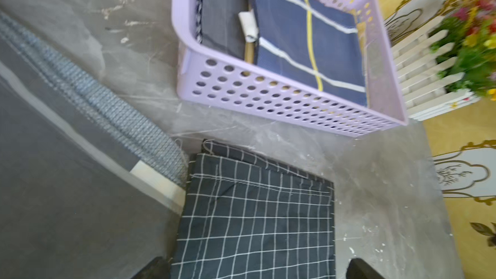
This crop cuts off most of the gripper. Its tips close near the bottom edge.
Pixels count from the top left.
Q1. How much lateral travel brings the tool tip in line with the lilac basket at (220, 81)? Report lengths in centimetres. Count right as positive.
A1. -3.1

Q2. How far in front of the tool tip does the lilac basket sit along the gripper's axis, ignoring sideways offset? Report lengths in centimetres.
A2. 12.0

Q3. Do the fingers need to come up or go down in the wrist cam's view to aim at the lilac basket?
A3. up

